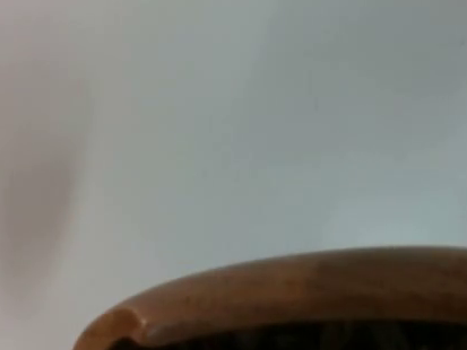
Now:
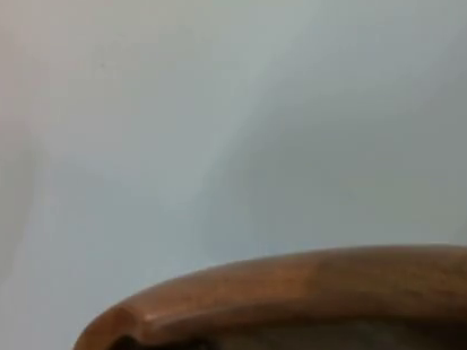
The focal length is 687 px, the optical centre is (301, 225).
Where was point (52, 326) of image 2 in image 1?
[95, 177]
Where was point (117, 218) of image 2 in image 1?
[117, 96]
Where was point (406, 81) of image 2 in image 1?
out of view
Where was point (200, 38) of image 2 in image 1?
out of view
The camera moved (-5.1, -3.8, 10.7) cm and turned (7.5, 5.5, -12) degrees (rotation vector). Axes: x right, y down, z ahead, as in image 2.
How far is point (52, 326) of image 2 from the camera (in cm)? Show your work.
Same point in image 1: (95, 177)
Lens distortion: small
Corrected for the turn = (95, 177) rotated by (-7.5, -5.5, 12) degrees = (28, 216)
Shift in y = 216 - 326 = -110 px
Pixels from centre = 216 - 225 = -9 px
Depth = (focal length × move down - pixels from centre × move ahead) / shift = (687 × (-3.8) - (-9) × 10.7) / (-110) = (-2610.6 - (-96.3)) / (-110) = -2514.3 / (-110) = 22.9 cm
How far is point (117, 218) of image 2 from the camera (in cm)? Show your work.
Same point in image 1: (117, 96)
Lens distortion: small
Corrected for the turn = (117, 96) rotated by (-7.5, -5.5, 12) degrees = (71, 142)
Shift in y = 142 - 218 = -76 px
Pixels from centre = 142 - 225 = -83 px
Depth = (focal length × move down - pixels from centre × move ahead) / shift = (687 × (-3.8) - (-83) × 10.7) / (-76) = (-2610.6 - (-888.1)) / (-76) = -1722.5 / (-76) = 22.7 cm
